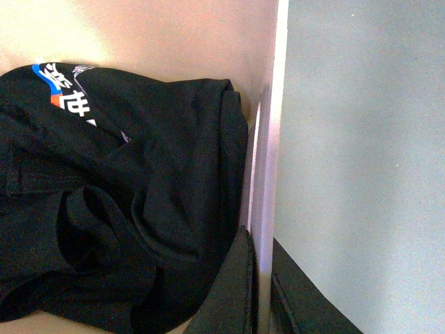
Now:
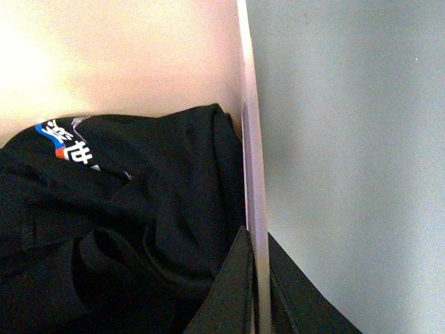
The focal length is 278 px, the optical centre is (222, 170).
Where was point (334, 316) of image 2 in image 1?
on the gripper
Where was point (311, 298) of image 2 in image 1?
on the gripper
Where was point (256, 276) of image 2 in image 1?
on the gripper
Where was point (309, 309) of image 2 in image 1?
on the gripper
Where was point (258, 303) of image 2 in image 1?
on the gripper
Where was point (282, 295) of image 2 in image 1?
on the gripper
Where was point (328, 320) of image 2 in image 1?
on the gripper
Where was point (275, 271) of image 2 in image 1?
on the gripper
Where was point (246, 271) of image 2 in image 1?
on the gripper
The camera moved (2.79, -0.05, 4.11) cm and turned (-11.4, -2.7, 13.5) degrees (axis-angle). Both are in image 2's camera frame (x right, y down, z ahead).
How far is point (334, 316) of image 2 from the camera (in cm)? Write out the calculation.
Same point in image 1: it moves with the camera, so can't triangulate
Depth ≈ 6.3 cm
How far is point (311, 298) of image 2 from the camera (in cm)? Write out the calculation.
Same point in image 1: it moves with the camera, so can't triangulate
Depth ≈ 6.7 cm
